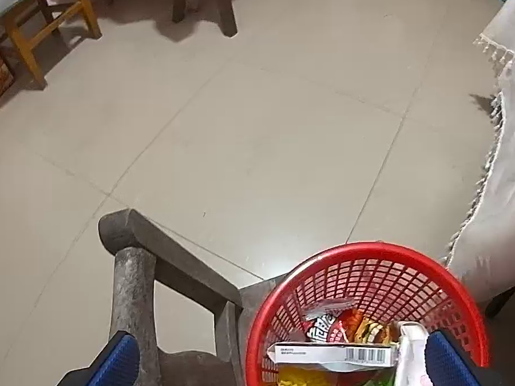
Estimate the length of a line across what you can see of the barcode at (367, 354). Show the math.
True size: about 3.3 cm
Edges: (345, 354), (386, 355)
Size in pixels = sqrt((386 - 345)^2 + (355 - 354)^2) = 41 px
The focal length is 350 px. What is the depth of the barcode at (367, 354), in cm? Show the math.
Depth = focal length * true size / size in pixels = 350 * 3.3 / 41 = 28.2 cm
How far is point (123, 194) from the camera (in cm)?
85.6
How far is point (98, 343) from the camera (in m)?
0.689
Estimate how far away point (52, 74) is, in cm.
114.2
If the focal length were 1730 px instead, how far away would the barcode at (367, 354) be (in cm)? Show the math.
Depth = focal length * true size / size in pixels = 1730 * 3.3 / 41 = 139.2 cm
